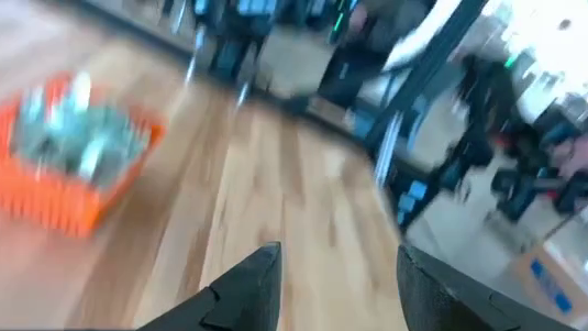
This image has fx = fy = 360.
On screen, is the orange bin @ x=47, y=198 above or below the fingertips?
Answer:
above
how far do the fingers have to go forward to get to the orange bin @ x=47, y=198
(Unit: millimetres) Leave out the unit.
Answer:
164
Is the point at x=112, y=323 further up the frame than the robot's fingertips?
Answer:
no
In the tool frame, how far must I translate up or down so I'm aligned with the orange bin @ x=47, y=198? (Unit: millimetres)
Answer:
down 37
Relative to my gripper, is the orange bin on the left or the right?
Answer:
left
